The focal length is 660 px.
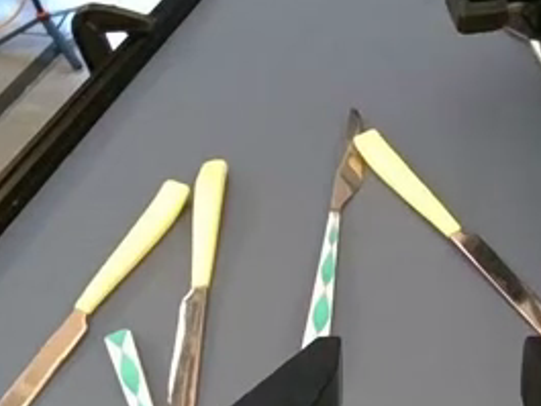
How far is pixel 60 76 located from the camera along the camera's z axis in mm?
2402

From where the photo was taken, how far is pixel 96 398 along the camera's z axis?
0.380 m

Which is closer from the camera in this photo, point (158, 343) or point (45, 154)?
point (158, 343)

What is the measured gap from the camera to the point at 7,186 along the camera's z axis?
50.8 cm

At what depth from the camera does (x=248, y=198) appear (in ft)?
1.564

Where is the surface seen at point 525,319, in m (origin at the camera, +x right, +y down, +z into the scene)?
(0.148, 0.068, 0.364)

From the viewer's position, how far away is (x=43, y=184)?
52.6cm

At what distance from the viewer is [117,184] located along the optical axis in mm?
512

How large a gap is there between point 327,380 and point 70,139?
499 millimetres

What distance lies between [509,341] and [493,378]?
0.026 meters

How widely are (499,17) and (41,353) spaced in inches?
13.90

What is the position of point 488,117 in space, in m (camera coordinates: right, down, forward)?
(0.168, -0.066, 0.495)

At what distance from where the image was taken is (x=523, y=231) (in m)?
0.411

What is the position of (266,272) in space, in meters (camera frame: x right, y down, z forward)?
(-0.001, 0.045, 0.425)

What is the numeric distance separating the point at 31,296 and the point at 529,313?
0.312 metres

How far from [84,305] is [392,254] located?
7.65 inches

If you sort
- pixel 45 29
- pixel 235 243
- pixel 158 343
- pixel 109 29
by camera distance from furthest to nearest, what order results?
1. pixel 45 29
2. pixel 109 29
3. pixel 235 243
4. pixel 158 343

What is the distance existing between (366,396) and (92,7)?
0.446 meters

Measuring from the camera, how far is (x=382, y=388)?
0.351m

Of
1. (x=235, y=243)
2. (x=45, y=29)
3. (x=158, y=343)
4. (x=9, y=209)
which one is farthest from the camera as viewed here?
(x=45, y=29)

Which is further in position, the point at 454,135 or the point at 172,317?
the point at 454,135

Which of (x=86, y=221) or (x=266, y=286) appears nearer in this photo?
(x=266, y=286)

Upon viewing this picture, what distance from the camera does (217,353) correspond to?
1.269 ft
